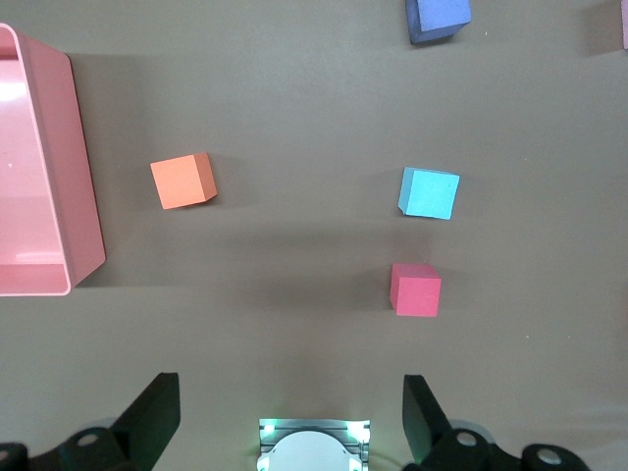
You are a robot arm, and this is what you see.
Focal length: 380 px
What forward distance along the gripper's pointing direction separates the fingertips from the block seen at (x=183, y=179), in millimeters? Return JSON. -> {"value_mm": 342}
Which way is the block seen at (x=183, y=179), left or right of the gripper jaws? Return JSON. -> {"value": "left"}
